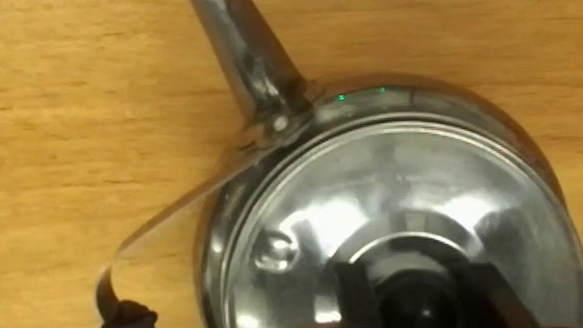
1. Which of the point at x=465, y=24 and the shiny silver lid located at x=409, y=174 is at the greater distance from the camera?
The point at x=465, y=24, it's more distant.
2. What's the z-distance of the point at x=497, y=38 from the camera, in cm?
The point at x=497, y=38 sits about 25 centimeters away.
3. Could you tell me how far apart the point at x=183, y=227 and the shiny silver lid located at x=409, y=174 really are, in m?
About 0.11 meters, straight-line.
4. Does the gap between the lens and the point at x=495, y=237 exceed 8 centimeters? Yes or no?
Yes.
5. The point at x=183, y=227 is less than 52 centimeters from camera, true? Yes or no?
Yes.
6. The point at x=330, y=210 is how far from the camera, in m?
The depth is 0.17 meters.
